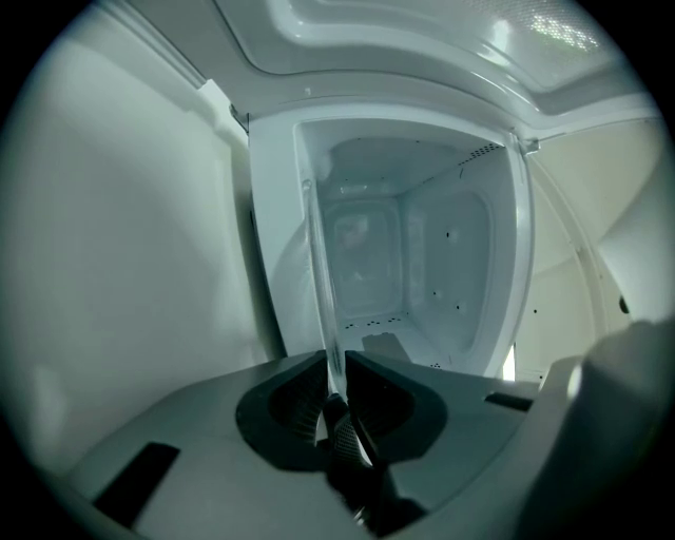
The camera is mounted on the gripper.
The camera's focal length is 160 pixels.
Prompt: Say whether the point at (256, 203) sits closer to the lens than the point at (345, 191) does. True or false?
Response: True.

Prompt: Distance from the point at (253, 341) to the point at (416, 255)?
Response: 33.1 cm.

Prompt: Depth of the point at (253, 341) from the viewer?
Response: 9.3 cm.

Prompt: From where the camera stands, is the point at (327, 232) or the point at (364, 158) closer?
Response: The point at (364, 158).

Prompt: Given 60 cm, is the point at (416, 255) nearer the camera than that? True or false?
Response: True.

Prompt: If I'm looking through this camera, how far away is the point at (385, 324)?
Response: 32.9 cm.

